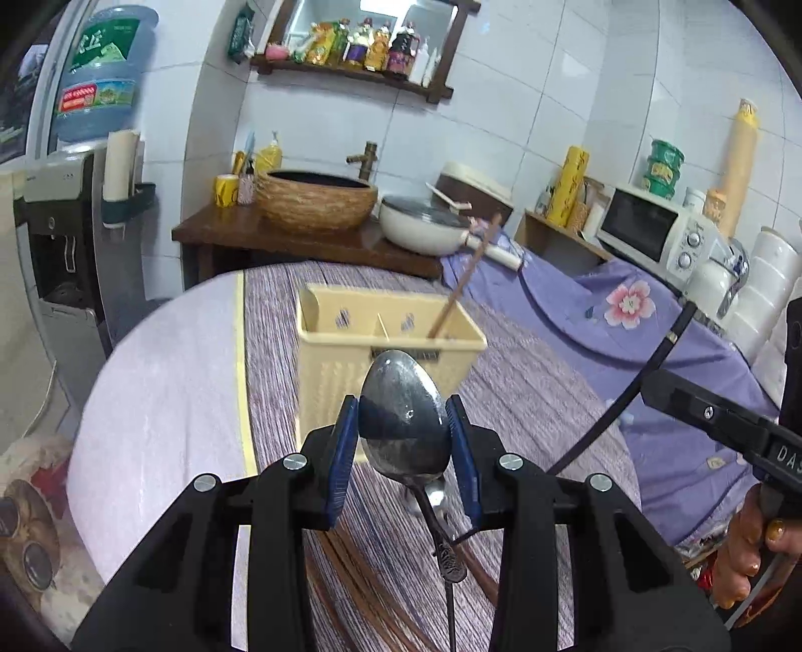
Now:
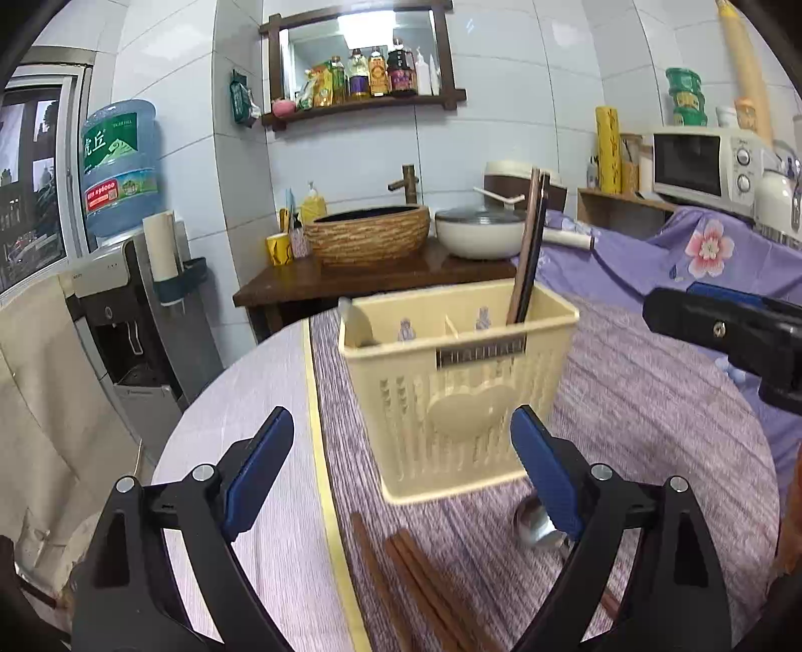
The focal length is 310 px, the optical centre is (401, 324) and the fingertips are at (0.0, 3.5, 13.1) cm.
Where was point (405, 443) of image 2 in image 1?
[328, 417]
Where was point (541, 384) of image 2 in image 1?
[443, 387]
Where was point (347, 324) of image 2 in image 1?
[302, 305]
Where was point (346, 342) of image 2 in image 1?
[302, 324]
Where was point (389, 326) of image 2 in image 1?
[331, 312]
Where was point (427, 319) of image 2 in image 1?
[362, 312]
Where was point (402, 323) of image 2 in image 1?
[341, 311]
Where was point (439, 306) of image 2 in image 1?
[375, 304]
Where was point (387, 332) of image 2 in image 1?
[329, 317]
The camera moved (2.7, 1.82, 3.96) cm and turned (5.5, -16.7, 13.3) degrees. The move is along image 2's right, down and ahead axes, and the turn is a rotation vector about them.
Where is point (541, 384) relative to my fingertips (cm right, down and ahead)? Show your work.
In image 1: (443, 387)
Lens distortion: too large to triangulate
Depth by eye ~ 18.1 cm
Right of the camera ~ 9.0 cm
Down from the camera ~ 3.8 cm
Offset = (right, down, depth) - fingertips = (9.0, 3.8, 18.1) - (0.0, 3.5, 13.1) = (9.0, 0.3, 5.0) cm
Between the fingers? no
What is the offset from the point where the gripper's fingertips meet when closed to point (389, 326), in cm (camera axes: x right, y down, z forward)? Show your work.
In image 1: (331, 312)
Lens distortion: small
With the camera's turn undone = (331, 312) rotated by (-5.5, 16.7, -13.3) degrees = (424, 347)
Disparity in x = 424 - 389 = 35 px
Pixels from centre = 424 - 401 = 23 px
Depth = (focal length * move right - pixels from centre * move ahead) / disparity = (310 * 2.7 - 23 * 3.96) / 35 = (837 - 91.08) / 35 = 745.92 / 35 = 21.3 cm
Right of the camera = (x - centre x) * depth / focal length = (389 - 401) * 21.3 / 310 = -0.8 cm
Down from the camera = (y - centre y) * depth / focal length = (326 - 324) * 21.3 / 310 = 0.1 cm
Offset = (right, down, depth) - fingertips = (-0.8, 0.1, 21.3) - (0.0, 3.5, 13.1) = (-0.8, -3.4, 8.2) cm
Between the fingers? no
